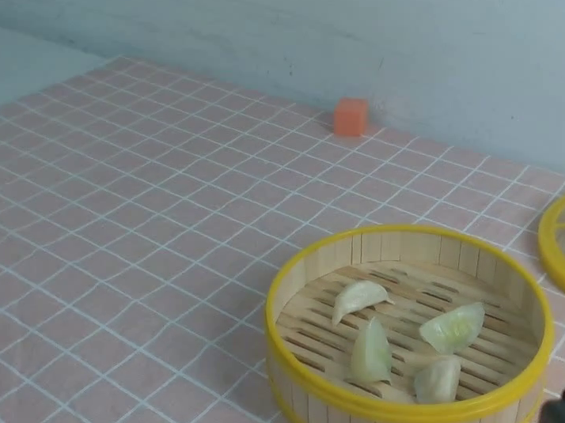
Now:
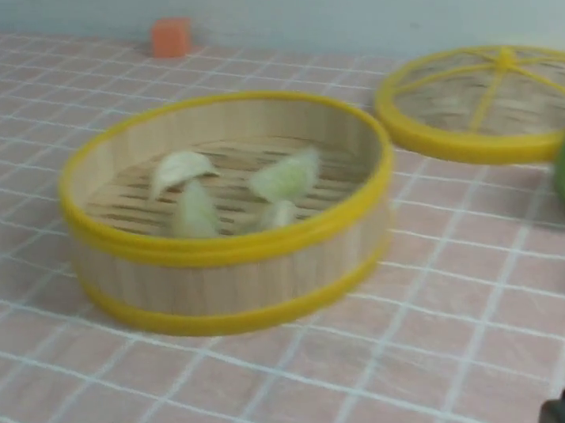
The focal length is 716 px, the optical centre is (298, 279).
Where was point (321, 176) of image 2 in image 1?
[484, 326]
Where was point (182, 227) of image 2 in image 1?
[362, 367]
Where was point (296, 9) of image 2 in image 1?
[475, 113]
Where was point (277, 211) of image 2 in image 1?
[444, 371]
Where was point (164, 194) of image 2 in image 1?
[346, 317]
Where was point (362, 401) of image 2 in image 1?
out of view
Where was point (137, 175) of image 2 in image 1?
[322, 288]
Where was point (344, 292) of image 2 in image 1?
out of view
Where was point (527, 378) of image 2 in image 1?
out of view
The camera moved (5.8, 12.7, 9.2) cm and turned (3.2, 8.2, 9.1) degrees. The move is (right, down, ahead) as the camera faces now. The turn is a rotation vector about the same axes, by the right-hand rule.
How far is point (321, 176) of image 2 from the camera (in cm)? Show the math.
Same point in image 1: (484, 326)
Lens distortion: small
Without the rotation = (484, 326) rotated by (-3.2, -8.2, -9.1) degrees = (387, 343)
Shift in y = 343 - 176 = 167 px
Pixels from centre = 343 - 279 = 64 px
Depth = (focal length * move down - pixels from centre * move ahead) / shift = (716 * 12.7 - 64 * 9.2) / 167 = (9093.2 - 588.8) / 167 = 8504.4 / 167 = 50.9 cm
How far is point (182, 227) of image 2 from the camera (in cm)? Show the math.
Same point in image 1: (362, 367)
Lens distortion: small
Without the rotation = (362, 367) rotated by (-3.2, -8.2, -9.1) degrees = (276, 404)
Shift in y = 404 - 227 = 177 px
Pixels from centre = 404 - 279 = 125 px
Depth = (focal length * move down - pixels from centre * move ahead) / shift = (716 * 12.7 - 125 * 9.2) / 177 = (9093.2 - 1150) / 177 = 7943.2 / 177 = 44.9 cm
